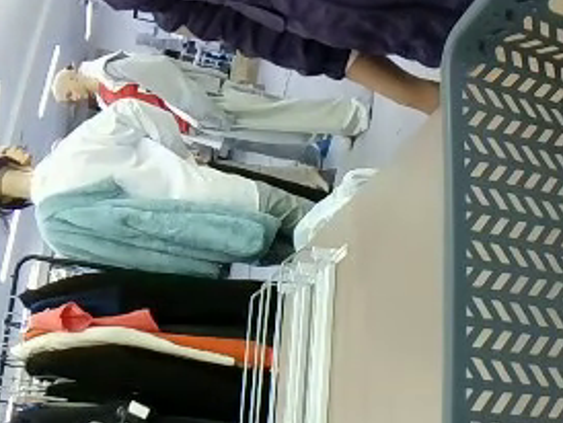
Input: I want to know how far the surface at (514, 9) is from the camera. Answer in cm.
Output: 42.4 cm from the camera.
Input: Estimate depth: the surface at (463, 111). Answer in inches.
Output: Around 17.4 in.
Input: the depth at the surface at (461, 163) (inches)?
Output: 16.9 in or so.
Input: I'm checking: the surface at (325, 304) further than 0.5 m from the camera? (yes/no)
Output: yes
